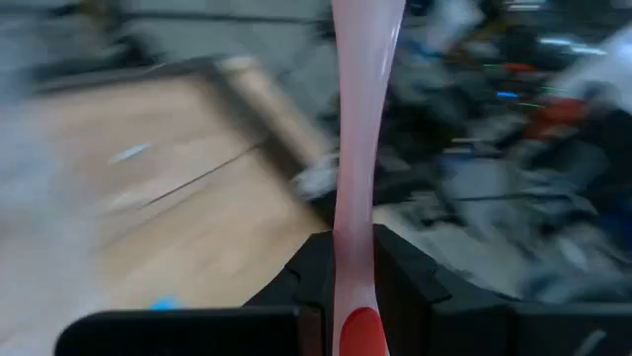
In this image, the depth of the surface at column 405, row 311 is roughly 7.0 centimeters.
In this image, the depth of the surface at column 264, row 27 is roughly 258.9 centimeters.
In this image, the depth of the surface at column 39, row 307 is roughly 29.2 centimeters.
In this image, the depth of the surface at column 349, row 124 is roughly 9.8 centimeters.
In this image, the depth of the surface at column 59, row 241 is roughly 32.8 centimeters.
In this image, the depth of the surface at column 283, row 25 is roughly 283.6 centimeters.
